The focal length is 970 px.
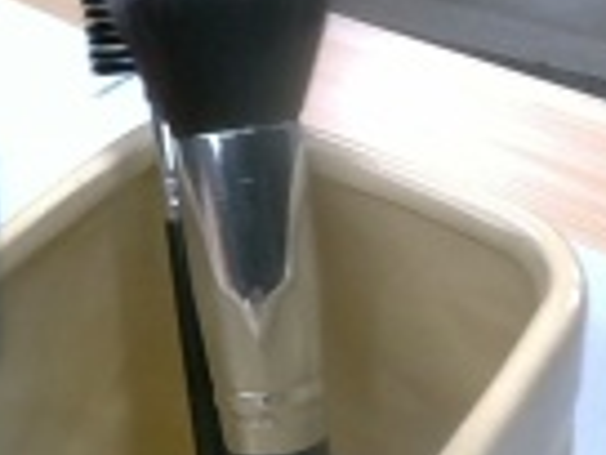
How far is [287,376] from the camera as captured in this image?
15.0cm

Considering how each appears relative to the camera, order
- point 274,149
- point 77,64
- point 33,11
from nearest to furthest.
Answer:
point 274,149 → point 77,64 → point 33,11

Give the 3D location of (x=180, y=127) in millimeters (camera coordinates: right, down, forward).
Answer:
(-18, -15, 144)

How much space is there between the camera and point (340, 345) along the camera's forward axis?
0.594ft

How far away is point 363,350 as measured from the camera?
0.178m

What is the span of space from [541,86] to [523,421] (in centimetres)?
29.4

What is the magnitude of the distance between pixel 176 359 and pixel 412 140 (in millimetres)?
199

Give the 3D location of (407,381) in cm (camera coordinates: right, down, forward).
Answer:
(1.8, 2.7, 17.4)

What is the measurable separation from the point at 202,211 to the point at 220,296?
13 mm

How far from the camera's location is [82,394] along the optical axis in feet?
0.564

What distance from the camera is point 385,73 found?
0.407 metres

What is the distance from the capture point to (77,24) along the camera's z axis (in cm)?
45.4

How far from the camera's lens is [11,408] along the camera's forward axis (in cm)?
15.8

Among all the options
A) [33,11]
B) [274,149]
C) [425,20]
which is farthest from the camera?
[425,20]

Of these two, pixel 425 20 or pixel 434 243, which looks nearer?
pixel 434 243

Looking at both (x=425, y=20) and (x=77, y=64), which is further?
(x=425, y=20)

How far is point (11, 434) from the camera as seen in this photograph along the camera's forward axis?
16.0 centimetres

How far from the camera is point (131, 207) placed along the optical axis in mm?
163

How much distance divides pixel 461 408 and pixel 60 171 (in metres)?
0.213

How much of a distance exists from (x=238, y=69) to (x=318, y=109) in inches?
9.79

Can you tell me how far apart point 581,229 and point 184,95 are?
0.712ft

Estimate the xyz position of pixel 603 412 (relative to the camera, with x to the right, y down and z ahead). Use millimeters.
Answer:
(74, 45, 247)
